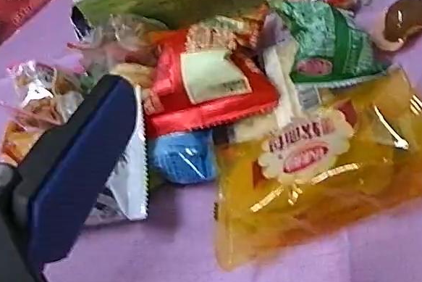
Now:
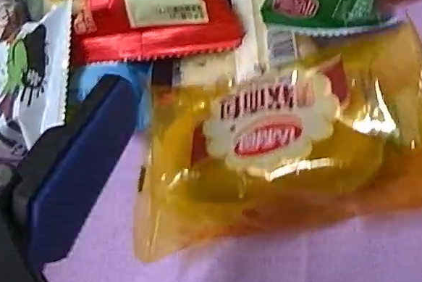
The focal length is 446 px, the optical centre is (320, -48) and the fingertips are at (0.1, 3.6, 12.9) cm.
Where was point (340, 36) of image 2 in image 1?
[351, 85]
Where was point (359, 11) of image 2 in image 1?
[363, 64]
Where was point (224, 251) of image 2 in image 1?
[285, 255]
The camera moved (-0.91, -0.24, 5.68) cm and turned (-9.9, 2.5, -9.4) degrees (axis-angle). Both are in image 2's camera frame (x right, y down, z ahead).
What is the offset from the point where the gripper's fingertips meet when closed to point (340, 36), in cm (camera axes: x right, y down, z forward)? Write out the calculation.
Same point in image 1: (351, 85)
Lens distortion: too large to triangulate
Depth ~ 17.1 cm
Right of the camera = (x - centre x) * depth / focal length = (340 - 320) * 17.1 / 446 = 0.8 cm
Down from the camera = (y - centre y) * depth / focal length = (36 - (-48)) * 17.1 / 446 = 3.2 cm
From the fingertips = (right, down, depth) - fingertips = (0.8, 3.2, 17.1) - (0.1, 3.6, 12.9) = (0.7, -0.4, 4.2) cm
Between the fingers? no
